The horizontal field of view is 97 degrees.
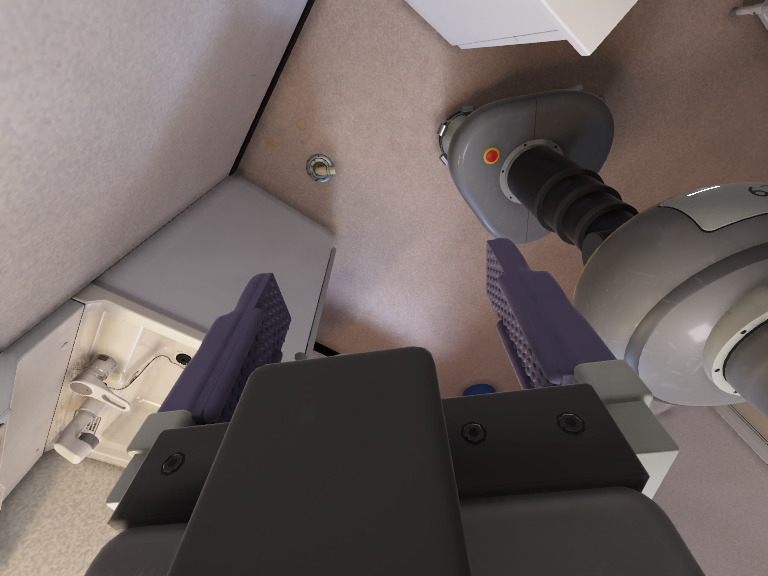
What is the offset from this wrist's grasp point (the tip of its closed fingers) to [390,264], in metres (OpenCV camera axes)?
(0.030, -0.103, 1.382)

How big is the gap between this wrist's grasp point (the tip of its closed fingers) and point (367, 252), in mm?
1358

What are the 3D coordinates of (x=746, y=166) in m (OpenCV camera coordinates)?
(1.387, -0.465, 1.308)

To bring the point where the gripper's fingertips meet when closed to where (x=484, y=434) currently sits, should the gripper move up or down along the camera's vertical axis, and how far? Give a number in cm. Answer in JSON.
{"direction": "down", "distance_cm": 3.0}

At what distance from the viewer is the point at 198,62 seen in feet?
1.914

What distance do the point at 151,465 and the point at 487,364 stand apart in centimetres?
197.7

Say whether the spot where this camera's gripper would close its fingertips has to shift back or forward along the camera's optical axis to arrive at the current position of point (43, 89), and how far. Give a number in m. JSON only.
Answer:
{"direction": "forward", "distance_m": 0.170}

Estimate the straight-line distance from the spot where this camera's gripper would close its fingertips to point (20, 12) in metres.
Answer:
0.376

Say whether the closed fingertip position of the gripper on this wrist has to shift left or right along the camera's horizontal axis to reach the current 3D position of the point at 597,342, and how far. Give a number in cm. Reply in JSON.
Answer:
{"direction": "right", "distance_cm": 5.7}

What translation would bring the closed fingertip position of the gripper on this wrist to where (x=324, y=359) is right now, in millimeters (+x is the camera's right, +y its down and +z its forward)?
(-9, 15, -101)

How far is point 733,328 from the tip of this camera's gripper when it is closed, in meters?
0.437

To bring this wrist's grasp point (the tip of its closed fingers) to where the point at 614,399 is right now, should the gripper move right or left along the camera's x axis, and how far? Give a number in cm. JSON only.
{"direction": "right", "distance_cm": 5.2}

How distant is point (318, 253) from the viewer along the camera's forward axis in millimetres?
1257

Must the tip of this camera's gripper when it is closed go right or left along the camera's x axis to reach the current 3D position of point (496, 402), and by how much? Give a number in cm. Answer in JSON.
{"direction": "right", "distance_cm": 2.4}

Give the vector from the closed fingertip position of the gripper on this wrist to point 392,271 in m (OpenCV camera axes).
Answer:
(0.040, -0.073, 1.403)

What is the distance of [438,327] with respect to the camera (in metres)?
1.751

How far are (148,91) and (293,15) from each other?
645mm

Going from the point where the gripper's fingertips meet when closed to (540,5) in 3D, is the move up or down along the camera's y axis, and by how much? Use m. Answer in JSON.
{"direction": "up", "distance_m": 0.315}

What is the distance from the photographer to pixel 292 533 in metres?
0.036

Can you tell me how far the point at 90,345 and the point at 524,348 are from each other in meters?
0.955
